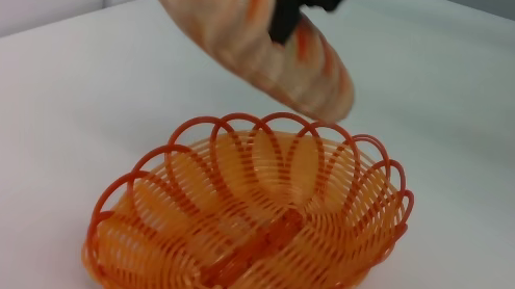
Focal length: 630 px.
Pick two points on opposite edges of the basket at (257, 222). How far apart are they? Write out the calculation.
Real size ~ 15.1 cm
Opposite edges: (91, 224), (406, 224)
Apparent size = 406 - 91 = 315 px
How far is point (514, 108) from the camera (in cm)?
57.7
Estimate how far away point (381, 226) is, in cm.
33.9
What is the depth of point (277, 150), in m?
0.39
